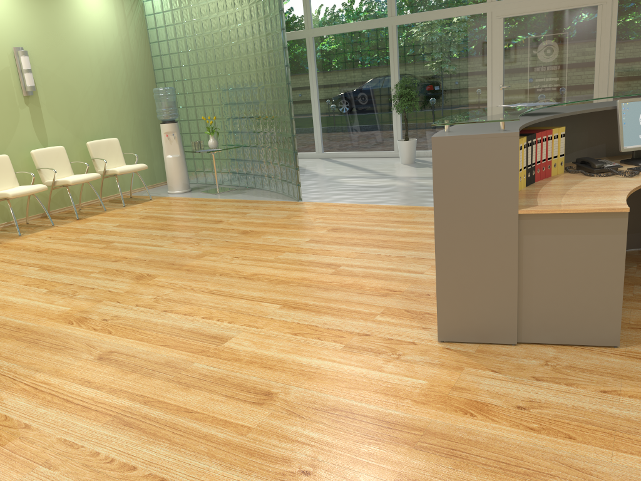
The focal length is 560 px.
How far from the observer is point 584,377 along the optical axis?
249 cm

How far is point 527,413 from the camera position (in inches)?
89.3

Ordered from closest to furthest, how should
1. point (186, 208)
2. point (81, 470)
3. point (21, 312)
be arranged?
1. point (81, 470)
2. point (21, 312)
3. point (186, 208)

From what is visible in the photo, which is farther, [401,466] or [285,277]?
[285,277]

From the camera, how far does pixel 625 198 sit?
268cm

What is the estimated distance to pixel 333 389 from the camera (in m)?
2.58

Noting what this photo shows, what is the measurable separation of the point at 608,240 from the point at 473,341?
814mm

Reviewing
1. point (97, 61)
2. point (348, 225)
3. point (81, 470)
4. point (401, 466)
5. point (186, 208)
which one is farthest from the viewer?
point (97, 61)

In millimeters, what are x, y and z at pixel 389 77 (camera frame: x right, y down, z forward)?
(1184, -2806, 9590)

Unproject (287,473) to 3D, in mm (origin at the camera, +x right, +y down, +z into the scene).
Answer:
(-121, 857, 2045)

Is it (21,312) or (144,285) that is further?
(144,285)

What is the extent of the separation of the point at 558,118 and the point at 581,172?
0.51 m

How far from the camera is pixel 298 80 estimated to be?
34.5ft

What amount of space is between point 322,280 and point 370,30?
6.80 m

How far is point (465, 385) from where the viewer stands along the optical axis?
2.51 meters

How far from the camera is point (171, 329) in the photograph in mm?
3398

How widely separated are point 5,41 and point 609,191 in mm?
6933

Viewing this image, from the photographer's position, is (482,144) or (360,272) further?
(360,272)

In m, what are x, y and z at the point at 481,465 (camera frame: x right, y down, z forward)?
(0.58, 0.81, 2.00)

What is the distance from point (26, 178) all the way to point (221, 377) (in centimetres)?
560

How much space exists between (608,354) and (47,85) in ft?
23.7

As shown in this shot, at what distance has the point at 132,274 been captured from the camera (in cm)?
456

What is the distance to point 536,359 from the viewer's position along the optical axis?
2.68 metres
